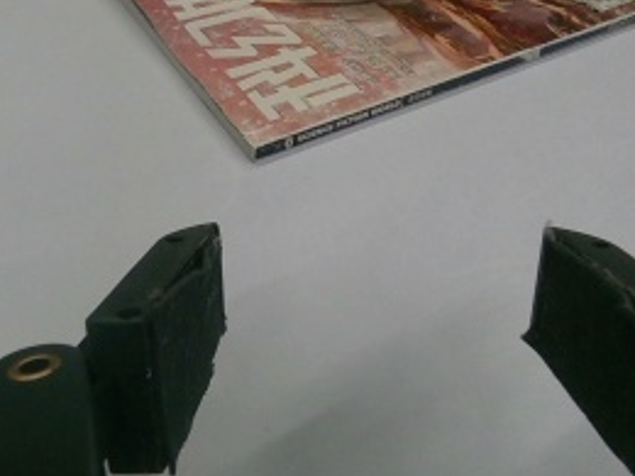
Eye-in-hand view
1. From this vantage point, how far off is the magazine @ (360, 23)? Report lengths in centimetres. Tell me briefly.
The magazine @ (360, 23) sits 24.3cm from the camera.
2. Say the depth of the surface at (186, 208). Report lengths in centimetres. Tell me briefly.
The camera is separated from the surface at (186, 208) by 17.2cm.
3. How far off is the surface at (553, 311) from whoever took this picture? Report lengths in centimetres. Use a full sentence.
In camera coordinates, the surface at (553, 311) has a depth of 9.2cm.
4. Which sits closer to the camera, the surface at (286, 340) or the surface at (624, 69), in this frame? Use a full sentence.
Of the surface at (286, 340) and the surface at (624, 69), the one in front from the camera's view is the surface at (286, 340).
5. Which one's further back, the surface at (228, 335) or the surface at (133, 123)? Use a full sentence.
Comparing how far the surface at (228, 335) and the surface at (133, 123) are from the camera, the farther is the surface at (133, 123).
6. does the surface at (191, 399) exceed 5cm in distance from the camera
(Y/N)
Y
7. What distance separates the surface at (624, 69) from the magazine @ (360, 23)? Report lengths in centimetres. Use a full sentence.
The segment joining the surface at (624, 69) and the magazine @ (360, 23) has a length of 12.2cm.
8. Please determine how far apart the surface at (228, 335) and the surface at (286, 340) are. Report lengths in centimetres. Use a full sentence.
Measured in 3D, the distance from the surface at (228, 335) to the surface at (286, 340) is 1.6cm.
